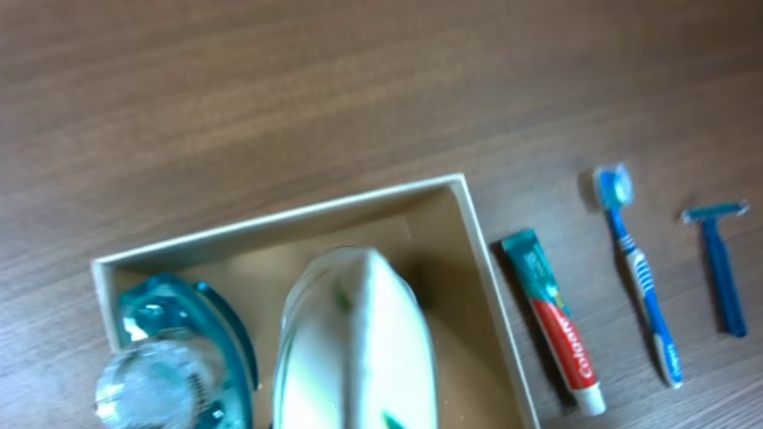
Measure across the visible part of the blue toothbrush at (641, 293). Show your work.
Physical span ≈ 17.9 cm
Edges: (608, 167), (665, 380)
Span in pixels = √((665 − 608)² + (380 − 167)²) = 220 px
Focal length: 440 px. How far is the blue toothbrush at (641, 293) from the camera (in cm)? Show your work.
Depth = focal length × physical span / span in pixels = 440 × 17.9 / 220 = 35.8 cm
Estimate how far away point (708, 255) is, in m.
0.376
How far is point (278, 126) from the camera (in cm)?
32.1
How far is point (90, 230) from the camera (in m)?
0.291
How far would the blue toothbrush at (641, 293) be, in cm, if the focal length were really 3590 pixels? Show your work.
Depth = focal length × physical span / span in pixels = 3590 × 17.9 / 220 = 292.1 cm
